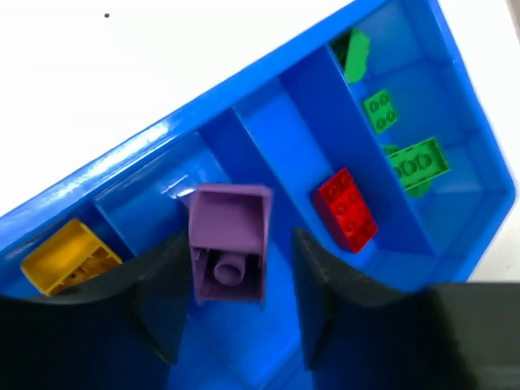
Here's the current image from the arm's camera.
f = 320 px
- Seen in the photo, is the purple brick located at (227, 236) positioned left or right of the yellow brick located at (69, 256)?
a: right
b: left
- a
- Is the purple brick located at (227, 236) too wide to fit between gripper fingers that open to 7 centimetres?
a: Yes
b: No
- b
